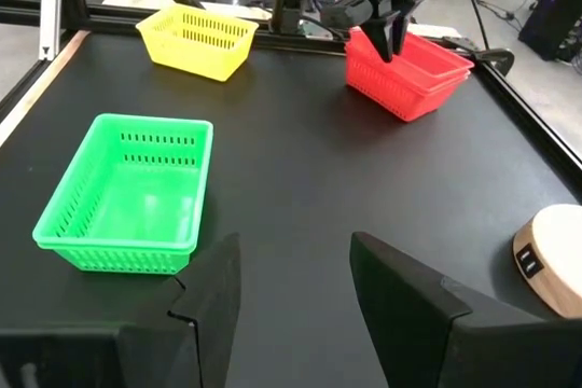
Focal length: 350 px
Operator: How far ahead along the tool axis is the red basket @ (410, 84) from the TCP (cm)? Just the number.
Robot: 39
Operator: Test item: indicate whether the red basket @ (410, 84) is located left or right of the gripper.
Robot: right
